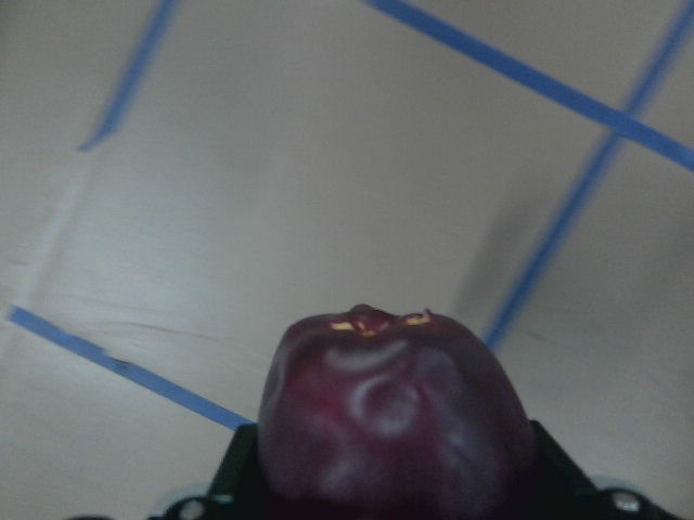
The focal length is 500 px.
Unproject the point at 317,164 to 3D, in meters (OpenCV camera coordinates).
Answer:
(-0.017, -0.050, 0.262)

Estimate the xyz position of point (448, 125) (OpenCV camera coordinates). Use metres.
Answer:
(0.051, -0.069, 0.258)

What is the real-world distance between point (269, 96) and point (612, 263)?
0.198 metres

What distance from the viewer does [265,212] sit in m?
0.266

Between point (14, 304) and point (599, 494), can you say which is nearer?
point (599, 494)

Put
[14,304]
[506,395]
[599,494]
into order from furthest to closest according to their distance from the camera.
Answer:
[14,304] → [506,395] → [599,494]

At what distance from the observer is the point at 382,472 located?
129 millimetres

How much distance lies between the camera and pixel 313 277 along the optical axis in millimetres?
269

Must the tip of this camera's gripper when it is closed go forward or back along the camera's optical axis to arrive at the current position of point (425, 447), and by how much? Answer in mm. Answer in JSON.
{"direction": "back", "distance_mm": 29}

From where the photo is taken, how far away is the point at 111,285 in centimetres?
27.4

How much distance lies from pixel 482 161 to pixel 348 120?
7.2 centimetres

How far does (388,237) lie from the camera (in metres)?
0.266

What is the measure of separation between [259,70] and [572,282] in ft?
0.642

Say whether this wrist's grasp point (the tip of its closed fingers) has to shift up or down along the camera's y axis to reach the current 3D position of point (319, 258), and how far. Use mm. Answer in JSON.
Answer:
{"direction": "up", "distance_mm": 59}

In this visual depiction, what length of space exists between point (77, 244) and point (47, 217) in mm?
22

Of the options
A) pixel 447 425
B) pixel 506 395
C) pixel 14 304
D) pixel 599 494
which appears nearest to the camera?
pixel 599 494

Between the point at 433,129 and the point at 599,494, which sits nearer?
the point at 599,494

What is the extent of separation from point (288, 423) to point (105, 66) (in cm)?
22.1

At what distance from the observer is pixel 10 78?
263mm

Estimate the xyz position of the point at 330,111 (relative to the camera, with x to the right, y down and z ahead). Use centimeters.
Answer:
(-1.0, -7.7, 25.9)

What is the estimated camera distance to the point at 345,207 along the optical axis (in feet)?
0.867

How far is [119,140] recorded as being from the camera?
0.265 metres

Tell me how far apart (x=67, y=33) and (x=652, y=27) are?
0.296 m

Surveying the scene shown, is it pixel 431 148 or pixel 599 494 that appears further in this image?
pixel 431 148

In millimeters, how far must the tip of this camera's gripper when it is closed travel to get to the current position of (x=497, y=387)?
48

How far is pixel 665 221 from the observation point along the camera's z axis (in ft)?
0.853

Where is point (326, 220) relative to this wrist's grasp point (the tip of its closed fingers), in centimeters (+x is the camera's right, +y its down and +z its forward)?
(-2.4, -7.9, 10.5)
